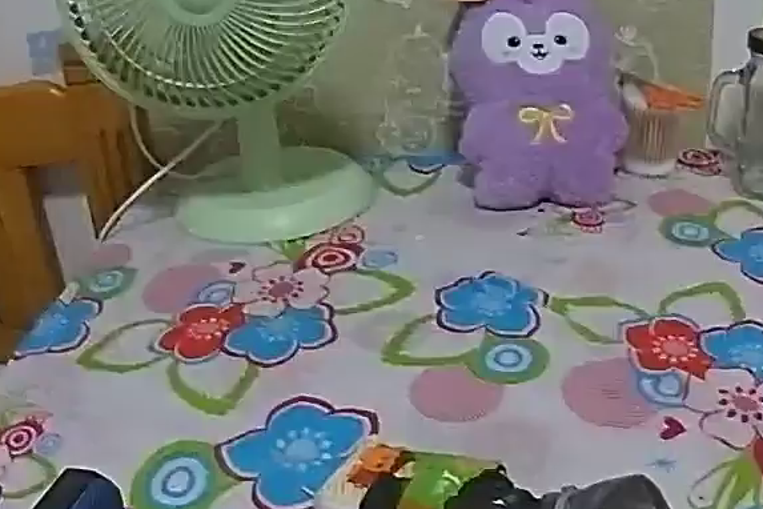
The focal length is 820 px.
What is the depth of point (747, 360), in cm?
46.6
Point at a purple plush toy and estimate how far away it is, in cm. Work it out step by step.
Pixel: (541, 85)
Edges: (459, 96), (615, 79)
Apparent size = sqrt((615 - 459)^2 + (96 - 79)^2) = 157 px
Physical size: about 13.2 cm
Depth = focal length * physical size / apparent size = 820 * 13.2 / 157 = 68.9 cm
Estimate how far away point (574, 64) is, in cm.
66.1
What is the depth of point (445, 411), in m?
0.44
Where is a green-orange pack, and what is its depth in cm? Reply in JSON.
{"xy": [408, 485], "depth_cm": 34.4}
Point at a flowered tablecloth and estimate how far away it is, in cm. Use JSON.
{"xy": [561, 325], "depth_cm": 50.9}
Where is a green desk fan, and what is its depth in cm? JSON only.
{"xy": [221, 45], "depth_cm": 52.7}
